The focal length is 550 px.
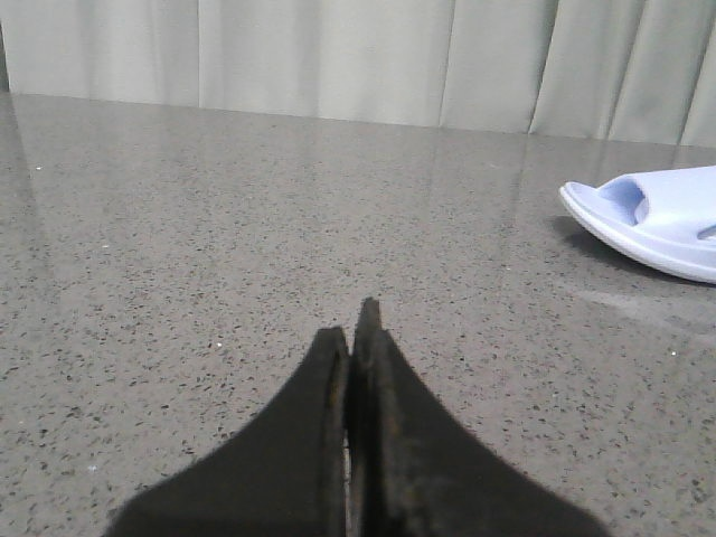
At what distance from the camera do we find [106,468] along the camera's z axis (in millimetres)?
193

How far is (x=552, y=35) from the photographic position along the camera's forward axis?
66.8cm

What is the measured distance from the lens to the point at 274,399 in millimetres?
88

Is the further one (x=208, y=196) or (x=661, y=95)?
(x=661, y=95)

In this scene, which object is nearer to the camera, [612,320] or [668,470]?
[668,470]

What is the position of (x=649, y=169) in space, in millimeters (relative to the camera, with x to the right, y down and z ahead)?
(317, -81, 604)

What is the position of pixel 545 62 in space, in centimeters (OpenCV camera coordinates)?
(23.0, -22.4, 68.1)

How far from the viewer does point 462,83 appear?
2.284 ft

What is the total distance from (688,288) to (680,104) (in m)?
0.464

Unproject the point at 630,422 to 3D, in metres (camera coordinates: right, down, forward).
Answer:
(0.114, 0.075, 0.232)

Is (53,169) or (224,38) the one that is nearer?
(53,169)

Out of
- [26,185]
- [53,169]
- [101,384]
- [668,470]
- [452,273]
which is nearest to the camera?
[668,470]

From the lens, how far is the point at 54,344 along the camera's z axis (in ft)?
0.835

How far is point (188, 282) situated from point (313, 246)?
88mm

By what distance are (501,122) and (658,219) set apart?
0.389m

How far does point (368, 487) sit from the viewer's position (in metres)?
0.087

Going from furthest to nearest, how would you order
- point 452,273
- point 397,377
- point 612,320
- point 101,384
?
1. point 452,273
2. point 612,320
3. point 101,384
4. point 397,377

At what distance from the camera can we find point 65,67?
716 mm

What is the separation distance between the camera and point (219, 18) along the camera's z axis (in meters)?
0.687

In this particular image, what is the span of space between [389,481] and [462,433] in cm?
1.6

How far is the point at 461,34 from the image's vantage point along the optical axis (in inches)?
26.42

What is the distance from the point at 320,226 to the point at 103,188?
18.5 centimetres

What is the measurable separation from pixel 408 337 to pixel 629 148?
53.7cm
